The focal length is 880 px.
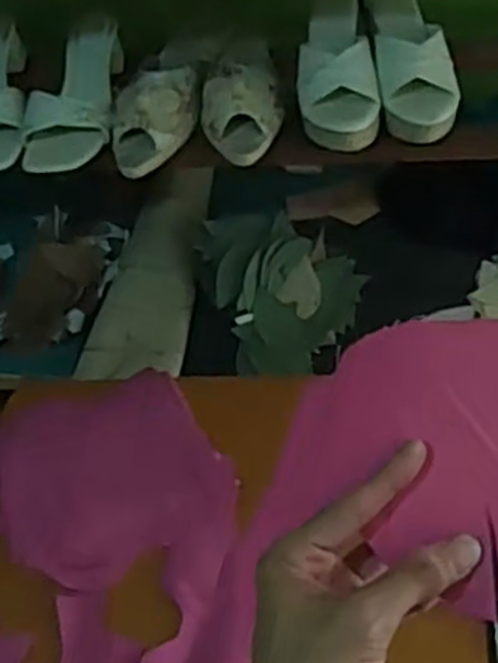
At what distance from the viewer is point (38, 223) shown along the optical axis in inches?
46.92

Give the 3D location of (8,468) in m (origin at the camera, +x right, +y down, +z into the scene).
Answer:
(-0.243, 0.138, 0.897)

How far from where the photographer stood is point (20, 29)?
1.044 m

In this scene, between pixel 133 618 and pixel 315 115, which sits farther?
pixel 315 115

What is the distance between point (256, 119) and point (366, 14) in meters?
0.181

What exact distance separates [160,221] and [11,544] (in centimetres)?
44.2

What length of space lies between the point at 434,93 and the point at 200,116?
0.810 feet

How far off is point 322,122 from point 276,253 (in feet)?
0.737

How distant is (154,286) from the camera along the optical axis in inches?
42.11

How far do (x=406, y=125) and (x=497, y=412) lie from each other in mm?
520

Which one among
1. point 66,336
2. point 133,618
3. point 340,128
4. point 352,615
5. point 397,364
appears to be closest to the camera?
point 352,615

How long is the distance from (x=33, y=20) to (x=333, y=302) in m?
0.493

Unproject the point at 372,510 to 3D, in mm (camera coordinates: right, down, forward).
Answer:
(58, 84, 415)

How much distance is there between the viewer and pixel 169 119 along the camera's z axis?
3.013 feet

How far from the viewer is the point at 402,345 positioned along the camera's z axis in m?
0.462

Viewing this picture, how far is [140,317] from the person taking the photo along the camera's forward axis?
1.059 m

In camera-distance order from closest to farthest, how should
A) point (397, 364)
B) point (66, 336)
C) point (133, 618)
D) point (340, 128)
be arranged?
point (397, 364) → point (133, 618) → point (340, 128) → point (66, 336)

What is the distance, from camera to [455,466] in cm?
42.3

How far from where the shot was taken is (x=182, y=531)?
0.836m

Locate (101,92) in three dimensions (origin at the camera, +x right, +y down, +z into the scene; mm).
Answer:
(-170, -277, 1018)

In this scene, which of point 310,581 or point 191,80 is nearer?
point 310,581

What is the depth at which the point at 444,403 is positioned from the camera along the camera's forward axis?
0.437 m

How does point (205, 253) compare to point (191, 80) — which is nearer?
point (191, 80)
